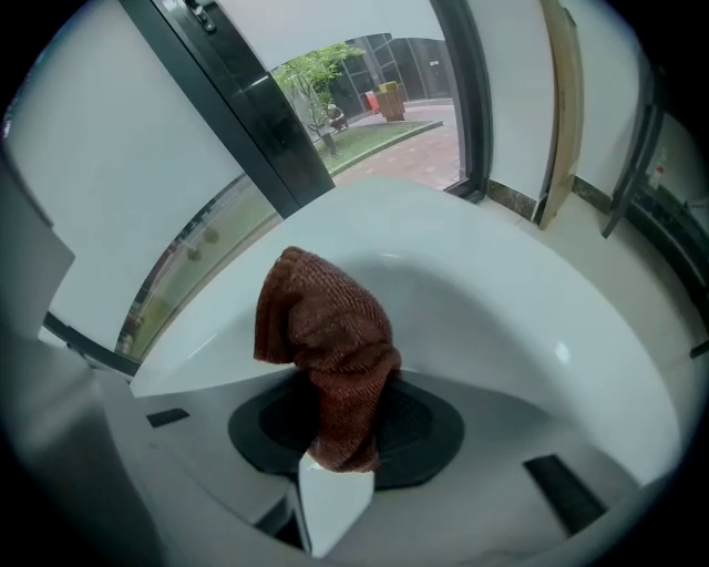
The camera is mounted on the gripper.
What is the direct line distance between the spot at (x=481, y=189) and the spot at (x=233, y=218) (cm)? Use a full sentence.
The direct distance between the spot at (x=481, y=189) and the spot at (x=233, y=218) works out to 115.2 centimetres.
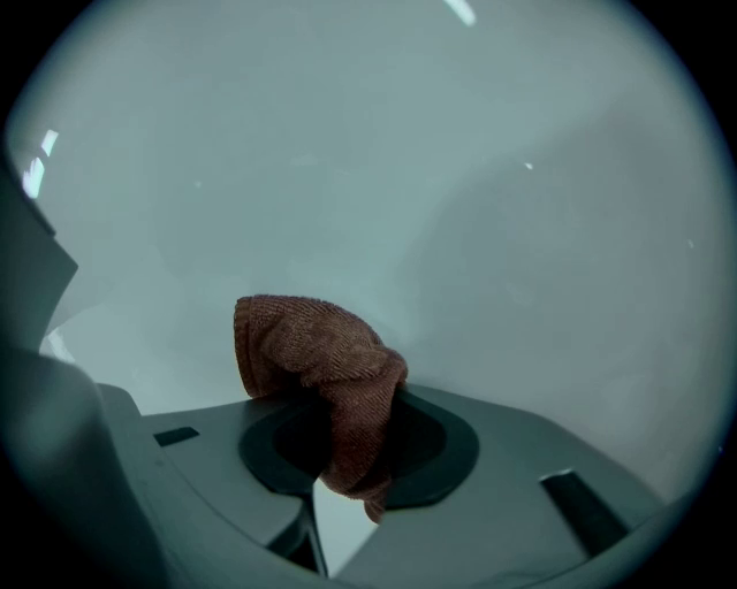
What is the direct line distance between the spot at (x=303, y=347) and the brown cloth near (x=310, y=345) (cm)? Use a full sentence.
The direct distance between the spot at (x=303, y=347) and the brown cloth near (x=310, y=345) works out to 0.4 centimetres.
